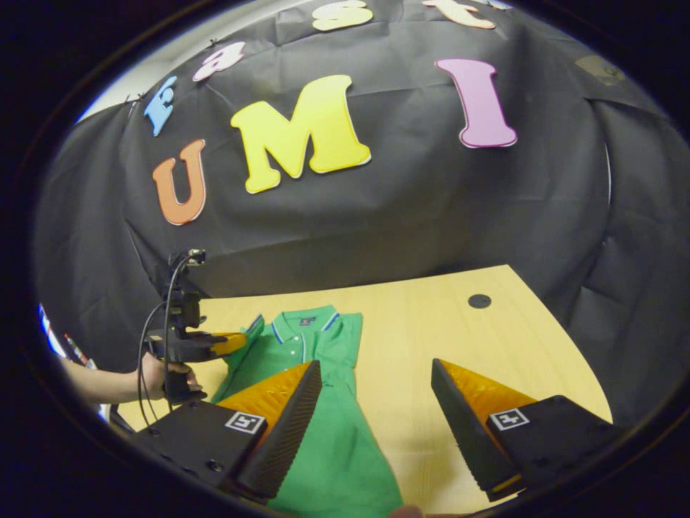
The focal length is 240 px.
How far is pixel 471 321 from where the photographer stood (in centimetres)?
40.0

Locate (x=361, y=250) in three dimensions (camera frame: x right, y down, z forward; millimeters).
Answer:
(44, -24, 600)

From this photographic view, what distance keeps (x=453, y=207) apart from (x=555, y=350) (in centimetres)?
42.5

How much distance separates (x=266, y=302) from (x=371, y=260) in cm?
35.8

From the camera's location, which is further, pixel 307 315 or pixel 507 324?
pixel 307 315

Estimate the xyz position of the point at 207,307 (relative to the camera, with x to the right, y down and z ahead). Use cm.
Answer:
(-52.2, 19.8, 73.4)

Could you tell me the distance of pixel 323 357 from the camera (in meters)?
0.420

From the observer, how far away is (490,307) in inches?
16.41

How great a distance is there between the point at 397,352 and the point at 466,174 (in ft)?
1.511

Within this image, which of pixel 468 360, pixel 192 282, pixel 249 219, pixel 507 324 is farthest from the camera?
pixel 192 282

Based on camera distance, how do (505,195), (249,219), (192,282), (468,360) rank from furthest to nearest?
(192,282) → (249,219) → (505,195) → (468,360)

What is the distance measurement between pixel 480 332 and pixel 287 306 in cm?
50.7

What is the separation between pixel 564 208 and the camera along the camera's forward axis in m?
0.398

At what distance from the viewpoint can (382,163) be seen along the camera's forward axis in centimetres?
47.6

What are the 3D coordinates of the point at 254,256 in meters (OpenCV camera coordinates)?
(-0.274, -0.010, 0.661)

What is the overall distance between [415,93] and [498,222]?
422 millimetres

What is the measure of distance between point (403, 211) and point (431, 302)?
25.2 centimetres

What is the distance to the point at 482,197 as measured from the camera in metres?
0.462

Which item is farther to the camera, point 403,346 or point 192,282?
point 192,282

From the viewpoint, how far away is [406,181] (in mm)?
482

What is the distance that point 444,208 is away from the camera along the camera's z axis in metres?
0.501

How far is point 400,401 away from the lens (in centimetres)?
28.7

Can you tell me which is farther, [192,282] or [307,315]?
[192,282]
